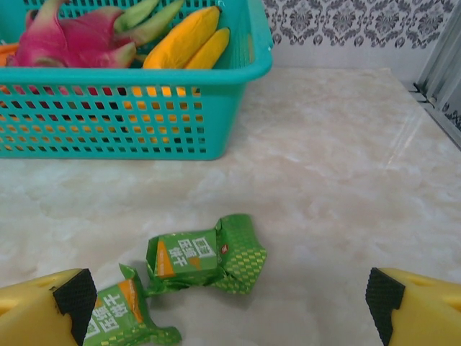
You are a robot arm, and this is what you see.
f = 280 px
How far forward is the green wrapper @ <223, 257>, measured from the fingertips along where the gripper points (millimeters)? Digits only. 76
Relative to my fingertips, how far to the side is the green wrapper @ <223, 257> (millimeters)? 5 to the left
